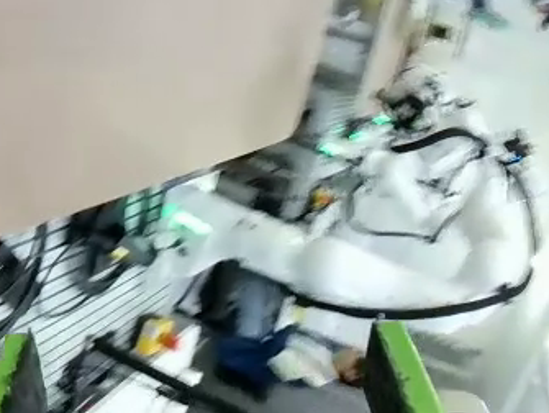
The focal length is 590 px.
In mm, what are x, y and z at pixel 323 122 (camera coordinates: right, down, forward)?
(245, -408, 2881)

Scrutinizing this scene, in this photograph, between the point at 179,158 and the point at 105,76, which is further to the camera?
the point at 179,158

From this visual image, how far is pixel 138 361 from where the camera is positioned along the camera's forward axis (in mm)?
909

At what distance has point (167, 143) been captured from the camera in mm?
730

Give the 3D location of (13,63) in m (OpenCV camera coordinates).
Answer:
(-0.198, -0.109, 0.415)

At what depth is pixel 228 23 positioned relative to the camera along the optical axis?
30.29 inches

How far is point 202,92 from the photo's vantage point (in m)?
0.77

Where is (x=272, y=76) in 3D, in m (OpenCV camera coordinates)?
(0.000, -0.226, 1.019)

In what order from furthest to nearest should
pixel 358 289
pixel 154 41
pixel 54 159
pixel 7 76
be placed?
pixel 358 289, pixel 154 41, pixel 54 159, pixel 7 76

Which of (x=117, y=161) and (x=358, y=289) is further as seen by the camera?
(x=358, y=289)

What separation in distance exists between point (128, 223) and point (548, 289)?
4.26 meters

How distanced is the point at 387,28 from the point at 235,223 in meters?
1.66

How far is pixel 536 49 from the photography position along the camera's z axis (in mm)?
4292

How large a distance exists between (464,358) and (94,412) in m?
4.49

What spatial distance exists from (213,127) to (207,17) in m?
0.20

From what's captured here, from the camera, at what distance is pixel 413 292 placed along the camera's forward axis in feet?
3.72

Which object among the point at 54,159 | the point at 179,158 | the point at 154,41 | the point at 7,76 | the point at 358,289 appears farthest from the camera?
the point at 358,289

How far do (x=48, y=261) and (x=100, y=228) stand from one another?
0.11 metres

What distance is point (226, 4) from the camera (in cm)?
74.0

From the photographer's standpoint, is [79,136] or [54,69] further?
[79,136]

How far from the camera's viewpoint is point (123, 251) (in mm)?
948

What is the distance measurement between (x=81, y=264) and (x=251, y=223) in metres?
0.39

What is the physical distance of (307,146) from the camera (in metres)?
2.83
